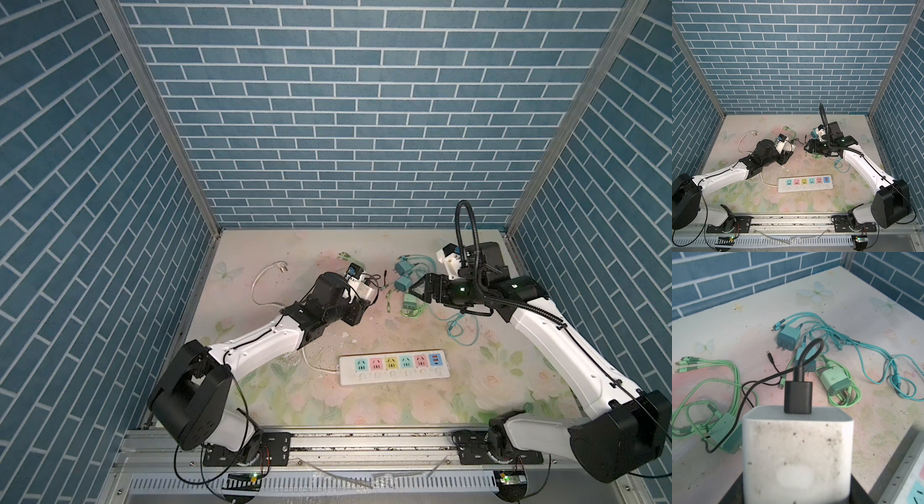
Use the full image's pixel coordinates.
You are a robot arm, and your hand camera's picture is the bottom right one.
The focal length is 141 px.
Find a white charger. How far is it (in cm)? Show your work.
Location: (798, 449)
Edges: (743, 454), (852, 454)
Apparent size = 852 − 743 = 109 px
Physical size ≈ 5.0 cm
Depth = focal length × physical size / apparent size = 141 × 5.0 / 109 = 6.5 cm
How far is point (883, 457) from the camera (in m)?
0.244
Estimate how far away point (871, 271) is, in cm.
55.6
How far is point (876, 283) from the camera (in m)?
0.563
